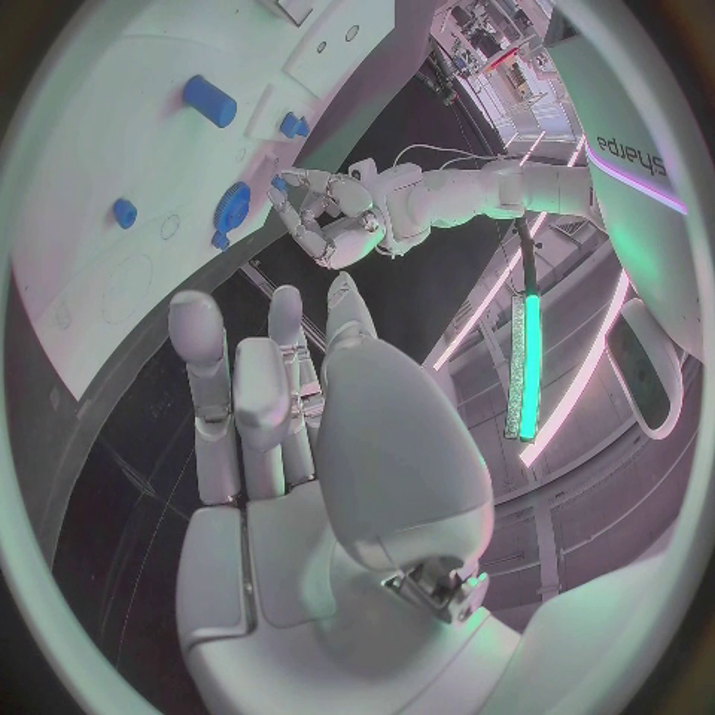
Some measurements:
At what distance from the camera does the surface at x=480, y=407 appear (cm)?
Approximately 233.7 cm.
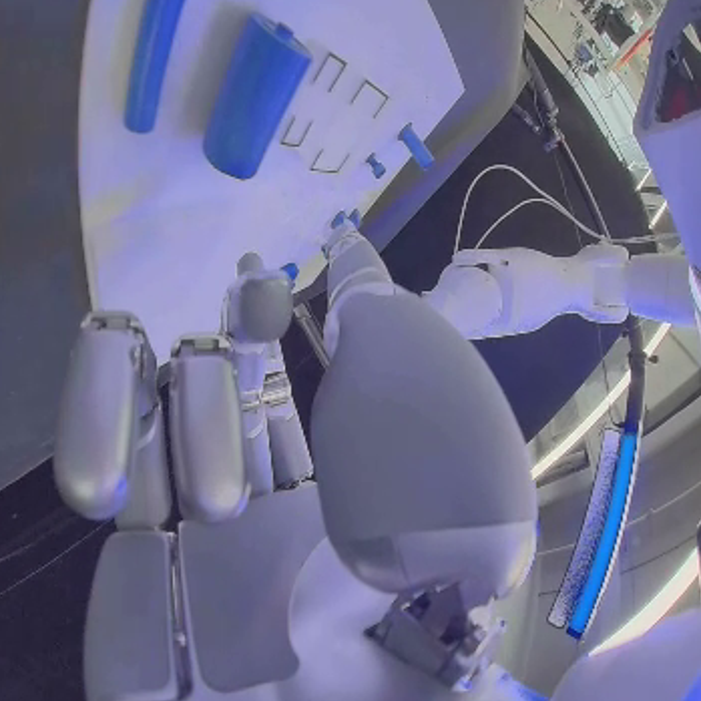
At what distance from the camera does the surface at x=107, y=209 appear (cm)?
Approximately 9.6 cm.
